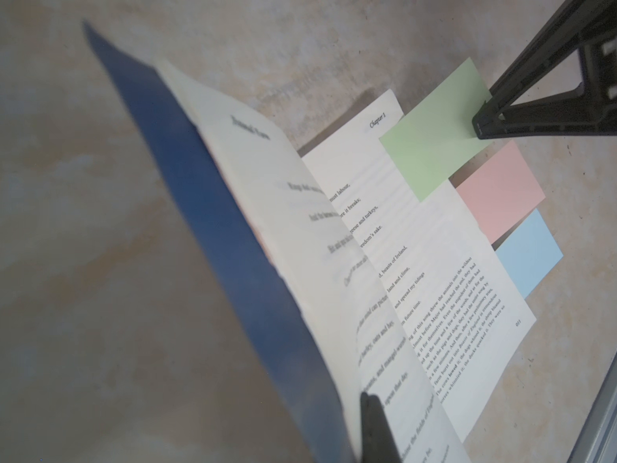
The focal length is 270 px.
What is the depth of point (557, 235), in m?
0.26
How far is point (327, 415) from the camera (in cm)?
6.8
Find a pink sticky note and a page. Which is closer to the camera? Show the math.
Pink sticky note: pixel (501, 193), depth ≈ 21.8 cm
Page: pixel (464, 315), depth ≈ 19.5 cm
Compare the depths: 19.5 < 21.8
Closer to the camera: page
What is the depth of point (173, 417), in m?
0.13
